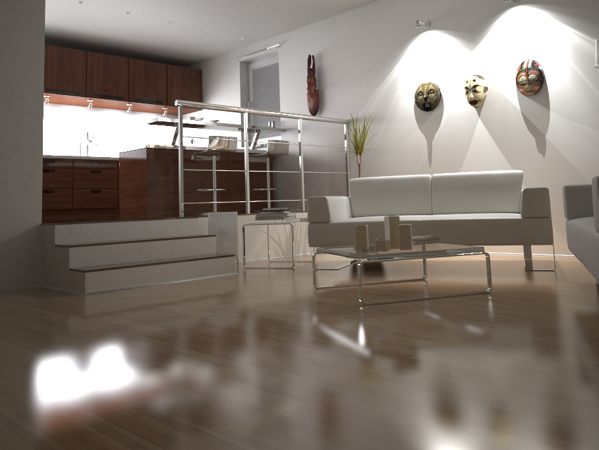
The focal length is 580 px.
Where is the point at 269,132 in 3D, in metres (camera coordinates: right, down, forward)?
(-0.39, -1.22, 7.57)

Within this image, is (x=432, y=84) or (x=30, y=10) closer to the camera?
(x=30, y=10)

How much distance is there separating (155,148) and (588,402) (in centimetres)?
590

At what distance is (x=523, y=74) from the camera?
509cm

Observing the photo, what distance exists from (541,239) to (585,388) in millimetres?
2535

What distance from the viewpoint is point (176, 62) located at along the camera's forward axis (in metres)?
8.75

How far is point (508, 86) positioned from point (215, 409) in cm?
463

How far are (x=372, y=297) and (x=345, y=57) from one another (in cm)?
417

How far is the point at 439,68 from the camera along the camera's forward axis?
5.77m

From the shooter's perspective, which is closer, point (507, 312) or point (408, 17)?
point (507, 312)

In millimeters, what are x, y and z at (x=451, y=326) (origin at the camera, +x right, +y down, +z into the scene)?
(625, 408, 2453)

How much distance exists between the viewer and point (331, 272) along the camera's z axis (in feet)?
14.6

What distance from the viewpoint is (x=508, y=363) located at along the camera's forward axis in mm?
1884

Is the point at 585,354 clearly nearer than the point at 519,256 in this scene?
Yes

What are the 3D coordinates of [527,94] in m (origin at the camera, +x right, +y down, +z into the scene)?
(2.07, -1.17, 5.11)

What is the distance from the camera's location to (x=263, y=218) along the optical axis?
5021mm

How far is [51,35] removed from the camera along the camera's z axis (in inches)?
283

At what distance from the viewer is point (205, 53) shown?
8277 millimetres

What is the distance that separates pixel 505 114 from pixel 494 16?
0.96 metres

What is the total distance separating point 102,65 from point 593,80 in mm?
6030

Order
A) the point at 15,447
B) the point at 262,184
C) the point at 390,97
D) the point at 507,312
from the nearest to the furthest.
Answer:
the point at 15,447, the point at 507,312, the point at 390,97, the point at 262,184

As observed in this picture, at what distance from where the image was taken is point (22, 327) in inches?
109

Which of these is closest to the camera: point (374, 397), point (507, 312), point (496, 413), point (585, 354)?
point (496, 413)
